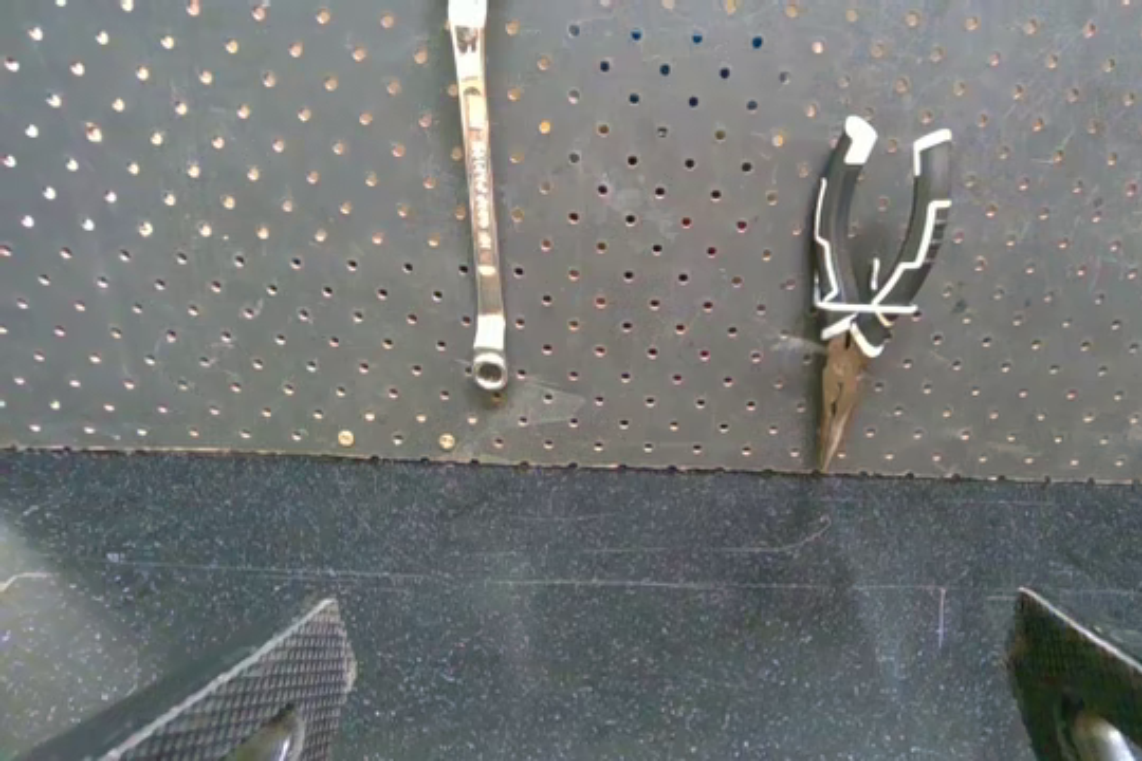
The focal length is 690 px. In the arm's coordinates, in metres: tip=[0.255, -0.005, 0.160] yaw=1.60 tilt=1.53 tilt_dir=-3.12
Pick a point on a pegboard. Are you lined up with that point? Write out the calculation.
Pegboard: at (237, 284)
Going straight down, the gripper lands: below the image
Offset right in the image ≈ -0.213 m
Offset up in the image ≈ 0.224 m
Image right, in the arm's axes = (cos(yaw), sin(yaw)) = (cos(1.60), sin(1.60)) = (-0.029, 1.000)
Image up, in the arm's axes = (-sin(yaw), cos(yaw)) = (-1.000, -0.029)
Move = offset right × image right + offset up × image up = -0.213 × (-0.029, 1.000) + 0.224 × (-1.000, -0.029) = (-0.218, -0.219) m
Goal = tip + move = (0.255, -0.005) + (-0.218, -0.219) = (0.037, -0.224) m
Distance to move = √((-0.218)² + (-0.219)²) = 0.309 m
Lined up (within 0.02 m)? 0.309 ≥ 0.02, so no
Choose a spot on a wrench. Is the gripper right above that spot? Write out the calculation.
Wrench: at (491, 368)
Going straight down, the gripper lands: below the image
Offset right in the image ≈ -0.092 m
Offset up in the image ≈ 0.224 m
Image right, in the arm's axes = (cos(yaw), sin(yaw)) = (cos(1.60), sin(1.60)) = (-0.029, 1.000)
Image up, in the arm's axes = (-sin(yaw), cos(yaw)) = (-1.000, -0.029)
Move = offset right × image right + offset up × image up = -0.092 × (-0.029, 1.000) + 0.224 × (-1.000, -0.029) = (-0.221, -0.098) m
Goal = tip + move = (0.255, -0.005) + (-0.221, -0.098) = (0.034, -0.103) m
Distance to move = √((-0.221)² + (-0.098)²) = 0.242 m
Lined up (within 0.02 m)? 0.242 ≥ 0.02, so no
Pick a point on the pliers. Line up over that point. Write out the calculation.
Pliers: at (872, 277)
Going straight down, the gripper lands: below the image
Offset right in the image ≈ 0.087 m
Offset up in the image ≈ 0.249 m
Image right, in the arm's axes = (cos(yaw), sin(yaw)) = (cos(1.60), sin(1.60)) = (-0.029, 1.000)
Image up, in the arm's axes = (-sin(yaw), cos(yaw)) = (-1.000, -0.029)
Move = offset right × image right + offset up × image up = 0.087 × (-0.029, 1.000) + 0.249 × (-1.000, -0.029) = (-0.252, 0.080) m
Goal = tip + move = (0.255, -0.005) + (-0.252, 0.080) = (0.003, 0.075) m
Distance to move = √((-0.252)² + 0.080²) = 0.264 m
Already lined up (within 0.02 m)? 0.264 ≥ 0.02, so no
